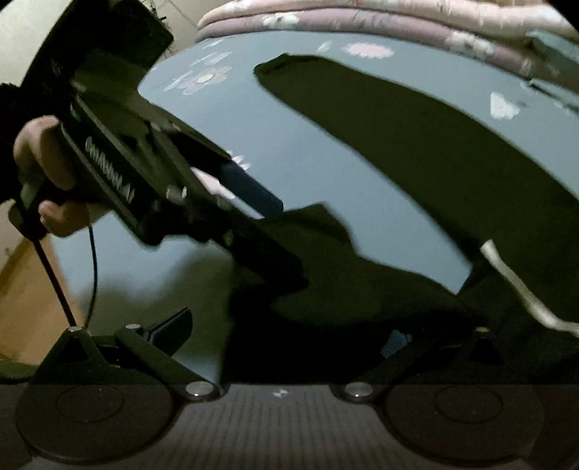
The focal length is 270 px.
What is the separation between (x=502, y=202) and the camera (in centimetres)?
27.3

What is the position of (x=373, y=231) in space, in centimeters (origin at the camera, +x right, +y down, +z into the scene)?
(9.9, -2.1, 30.6)

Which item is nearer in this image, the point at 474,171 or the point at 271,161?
the point at 474,171

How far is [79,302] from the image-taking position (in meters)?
0.335

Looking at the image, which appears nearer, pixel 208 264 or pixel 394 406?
pixel 394 406

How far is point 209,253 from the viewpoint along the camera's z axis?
0.328 m

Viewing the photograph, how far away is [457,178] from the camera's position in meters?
0.310

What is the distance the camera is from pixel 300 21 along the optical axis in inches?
30.98

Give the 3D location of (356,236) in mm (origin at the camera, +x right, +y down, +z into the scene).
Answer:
(77, -15, 305)

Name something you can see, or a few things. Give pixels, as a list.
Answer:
- pink folded quilt [362, 18]

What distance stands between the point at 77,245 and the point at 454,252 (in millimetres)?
633

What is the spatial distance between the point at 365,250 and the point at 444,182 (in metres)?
0.155

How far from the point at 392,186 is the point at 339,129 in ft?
0.497

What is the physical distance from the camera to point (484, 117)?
38.8cm

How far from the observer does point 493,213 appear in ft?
0.879

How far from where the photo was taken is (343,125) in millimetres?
417

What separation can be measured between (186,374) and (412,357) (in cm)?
6.7
